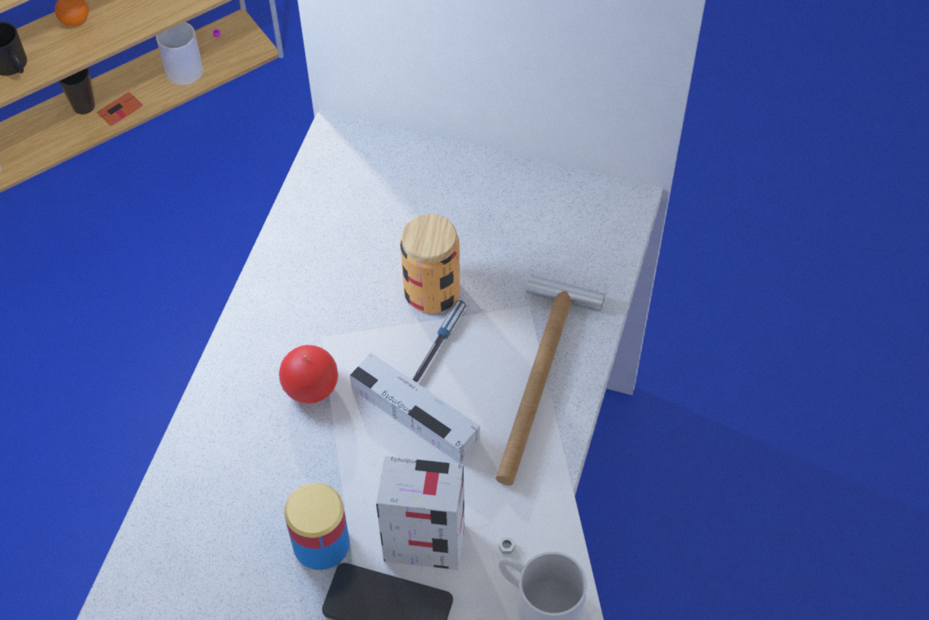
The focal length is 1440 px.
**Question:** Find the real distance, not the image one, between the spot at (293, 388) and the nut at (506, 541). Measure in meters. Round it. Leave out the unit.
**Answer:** 0.4

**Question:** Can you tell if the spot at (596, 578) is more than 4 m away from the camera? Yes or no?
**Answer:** No.

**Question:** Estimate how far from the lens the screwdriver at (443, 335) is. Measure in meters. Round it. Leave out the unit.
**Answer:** 2.0

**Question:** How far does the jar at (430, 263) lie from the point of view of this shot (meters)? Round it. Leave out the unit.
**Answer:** 2.0

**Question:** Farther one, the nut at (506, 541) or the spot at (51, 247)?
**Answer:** spot at (51, 247)

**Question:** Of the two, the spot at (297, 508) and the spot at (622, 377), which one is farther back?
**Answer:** spot at (622, 377)

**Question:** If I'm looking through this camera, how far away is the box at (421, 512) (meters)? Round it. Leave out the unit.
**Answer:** 1.7

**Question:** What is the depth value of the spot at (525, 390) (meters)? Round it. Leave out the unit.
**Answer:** 2.0

